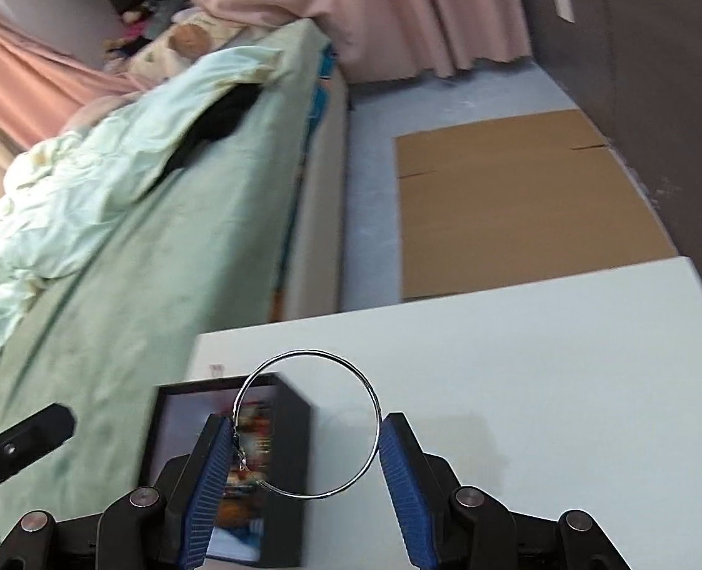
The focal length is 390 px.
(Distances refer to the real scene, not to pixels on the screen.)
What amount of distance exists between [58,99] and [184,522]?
2.19m

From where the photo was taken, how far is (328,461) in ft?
0.77

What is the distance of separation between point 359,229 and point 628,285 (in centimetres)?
84.0

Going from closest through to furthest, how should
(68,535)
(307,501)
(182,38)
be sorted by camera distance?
(68,535) → (307,501) → (182,38)

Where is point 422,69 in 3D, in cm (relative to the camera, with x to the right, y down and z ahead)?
(31.7, -89.2, 139.5)

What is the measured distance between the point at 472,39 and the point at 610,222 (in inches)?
36.84

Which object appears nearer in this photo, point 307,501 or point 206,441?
point 206,441

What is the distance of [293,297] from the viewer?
59.1 cm

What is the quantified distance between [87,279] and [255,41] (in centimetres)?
113.1

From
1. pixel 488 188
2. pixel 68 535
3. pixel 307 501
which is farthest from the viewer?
pixel 488 188

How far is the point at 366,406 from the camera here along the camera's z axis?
0.25 metres

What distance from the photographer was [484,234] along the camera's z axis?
876mm

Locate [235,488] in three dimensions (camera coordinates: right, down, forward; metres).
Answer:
(-0.065, 0.117, 0.194)

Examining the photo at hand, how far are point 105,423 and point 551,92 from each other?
156.5 centimetres

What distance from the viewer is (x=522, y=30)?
3.801 feet

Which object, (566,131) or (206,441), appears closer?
(206,441)

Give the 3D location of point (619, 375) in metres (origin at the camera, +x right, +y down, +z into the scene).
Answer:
(0.173, 0.051, 0.197)

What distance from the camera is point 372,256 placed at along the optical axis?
3.144 feet

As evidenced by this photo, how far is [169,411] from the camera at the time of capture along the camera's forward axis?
0.800 ft

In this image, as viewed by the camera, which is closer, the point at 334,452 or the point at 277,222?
the point at 334,452

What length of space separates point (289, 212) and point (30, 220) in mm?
787

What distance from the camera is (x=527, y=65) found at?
4.330 feet

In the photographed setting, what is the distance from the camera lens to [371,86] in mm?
1577
